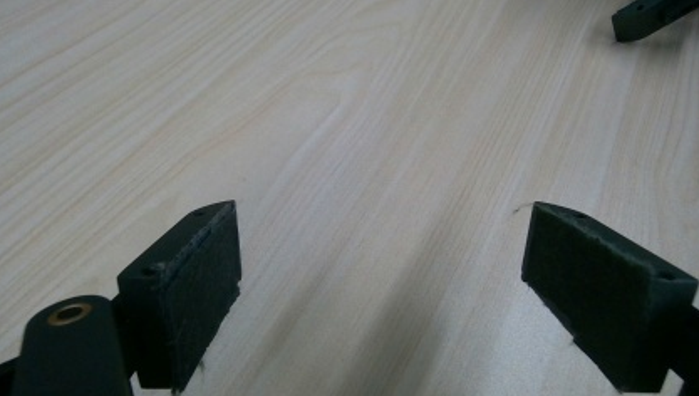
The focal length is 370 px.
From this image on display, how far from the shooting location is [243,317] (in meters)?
0.129

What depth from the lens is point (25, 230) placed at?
0.463 feet

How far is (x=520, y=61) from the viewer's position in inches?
7.88

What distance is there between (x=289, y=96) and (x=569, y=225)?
5.46 inches

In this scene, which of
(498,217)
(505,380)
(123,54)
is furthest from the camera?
(123,54)

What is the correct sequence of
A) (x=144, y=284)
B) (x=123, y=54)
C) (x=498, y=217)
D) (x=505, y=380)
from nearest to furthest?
(x=144, y=284), (x=505, y=380), (x=498, y=217), (x=123, y=54)

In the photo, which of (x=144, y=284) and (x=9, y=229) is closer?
(x=144, y=284)

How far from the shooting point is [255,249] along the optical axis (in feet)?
0.463

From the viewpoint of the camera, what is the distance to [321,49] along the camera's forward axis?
0.647 feet

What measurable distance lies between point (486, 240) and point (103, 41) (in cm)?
21.9

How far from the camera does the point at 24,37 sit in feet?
0.633

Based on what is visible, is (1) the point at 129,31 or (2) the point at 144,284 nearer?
(2) the point at 144,284

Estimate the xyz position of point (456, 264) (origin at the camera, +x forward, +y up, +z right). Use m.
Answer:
(0.142, -0.026, 0.042)

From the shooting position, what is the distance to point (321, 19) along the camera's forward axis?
0.688 ft

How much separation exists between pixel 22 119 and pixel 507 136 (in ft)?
0.740

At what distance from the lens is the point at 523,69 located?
0.197 m

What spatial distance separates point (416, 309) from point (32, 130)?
0.185m

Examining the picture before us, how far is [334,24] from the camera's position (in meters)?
0.208

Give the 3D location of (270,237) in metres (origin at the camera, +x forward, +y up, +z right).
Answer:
(0.144, -0.016, -0.031)

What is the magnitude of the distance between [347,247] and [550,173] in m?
0.099

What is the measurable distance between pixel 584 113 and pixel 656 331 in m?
0.151

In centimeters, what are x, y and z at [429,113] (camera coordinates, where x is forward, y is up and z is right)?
(17.8, 4.1, 3.9)
